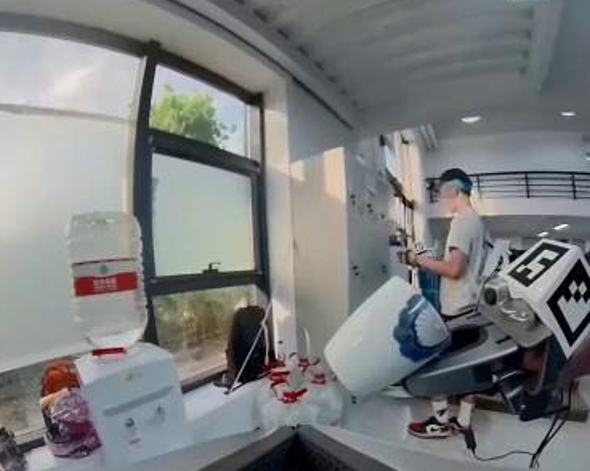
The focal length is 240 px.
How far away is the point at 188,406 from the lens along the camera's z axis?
1.027m

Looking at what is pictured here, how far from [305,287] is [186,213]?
908 millimetres

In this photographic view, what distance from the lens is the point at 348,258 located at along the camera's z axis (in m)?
1.447

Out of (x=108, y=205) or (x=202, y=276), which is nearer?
(x=108, y=205)

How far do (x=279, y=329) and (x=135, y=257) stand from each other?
4.084 feet

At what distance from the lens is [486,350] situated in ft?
0.524

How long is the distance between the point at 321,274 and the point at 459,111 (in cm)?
223.2

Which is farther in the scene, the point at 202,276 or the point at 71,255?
the point at 202,276

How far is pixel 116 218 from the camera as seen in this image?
67.7 cm

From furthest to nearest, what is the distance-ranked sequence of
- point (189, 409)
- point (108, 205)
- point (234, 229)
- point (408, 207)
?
point (408, 207), point (234, 229), point (108, 205), point (189, 409)

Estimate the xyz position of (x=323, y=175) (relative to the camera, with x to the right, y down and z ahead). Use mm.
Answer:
(180, -396, 1613)

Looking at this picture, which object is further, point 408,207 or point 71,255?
point 408,207

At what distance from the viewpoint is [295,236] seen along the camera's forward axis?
5.640 feet

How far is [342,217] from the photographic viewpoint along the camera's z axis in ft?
4.904

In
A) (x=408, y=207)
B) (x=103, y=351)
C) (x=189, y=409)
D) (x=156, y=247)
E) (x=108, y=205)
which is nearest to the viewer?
(x=103, y=351)

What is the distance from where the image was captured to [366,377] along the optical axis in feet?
0.579

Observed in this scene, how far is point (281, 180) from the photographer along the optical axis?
183.5 centimetres

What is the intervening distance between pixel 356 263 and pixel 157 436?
1.381m

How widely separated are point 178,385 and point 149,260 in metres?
0.759

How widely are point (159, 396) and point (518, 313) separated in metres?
0.923

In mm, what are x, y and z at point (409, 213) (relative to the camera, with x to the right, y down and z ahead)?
(2684, -596, 5537)

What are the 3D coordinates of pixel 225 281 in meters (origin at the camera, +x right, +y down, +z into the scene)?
(-0.479, 0.300, 1.597)

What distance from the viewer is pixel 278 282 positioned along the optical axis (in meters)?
1.768
